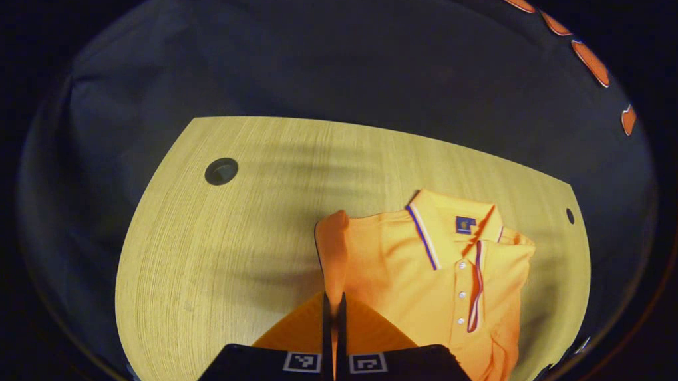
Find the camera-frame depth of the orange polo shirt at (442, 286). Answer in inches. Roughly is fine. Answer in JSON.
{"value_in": 9}
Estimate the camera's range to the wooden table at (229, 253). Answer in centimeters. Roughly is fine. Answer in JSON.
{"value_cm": 25}
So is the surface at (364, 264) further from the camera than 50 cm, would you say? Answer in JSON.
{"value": false}
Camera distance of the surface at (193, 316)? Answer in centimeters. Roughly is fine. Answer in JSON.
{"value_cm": 18}
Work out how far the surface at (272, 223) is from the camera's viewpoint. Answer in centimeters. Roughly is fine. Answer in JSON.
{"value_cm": 28}
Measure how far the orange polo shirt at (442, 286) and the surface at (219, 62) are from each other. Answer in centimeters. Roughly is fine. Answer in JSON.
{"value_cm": 55}
